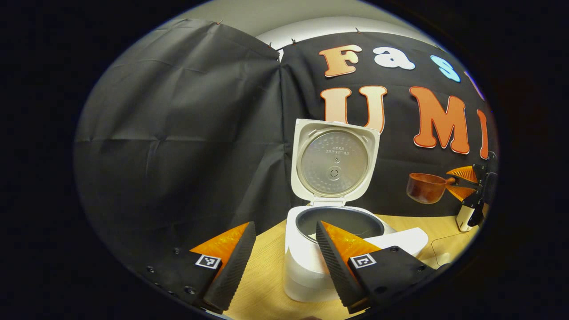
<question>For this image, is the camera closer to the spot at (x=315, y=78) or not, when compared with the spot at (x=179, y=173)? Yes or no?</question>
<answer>no</answer>
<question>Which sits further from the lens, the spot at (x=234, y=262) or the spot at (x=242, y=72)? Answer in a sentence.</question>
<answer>It would be the spot at (x=242, y=72).</answer>
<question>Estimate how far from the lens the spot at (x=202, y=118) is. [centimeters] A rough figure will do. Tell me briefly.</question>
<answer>Depth: 52 cm.</answer>
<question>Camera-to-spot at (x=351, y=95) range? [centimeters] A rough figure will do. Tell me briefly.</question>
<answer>Roughly 60 cm from the viewpoint.</answer>
